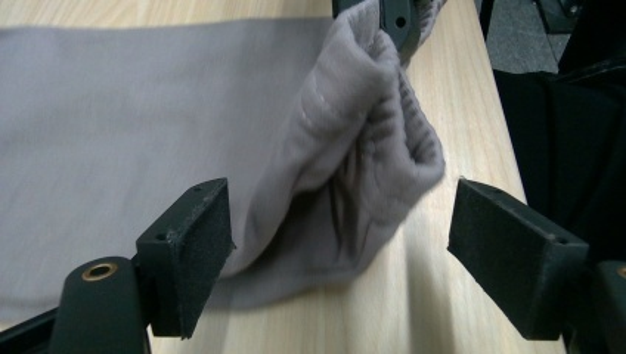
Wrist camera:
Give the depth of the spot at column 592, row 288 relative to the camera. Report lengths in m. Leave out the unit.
0.063
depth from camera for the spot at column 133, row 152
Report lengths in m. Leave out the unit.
0.173
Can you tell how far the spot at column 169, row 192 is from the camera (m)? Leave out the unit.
0.159
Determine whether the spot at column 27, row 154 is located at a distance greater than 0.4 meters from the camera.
no
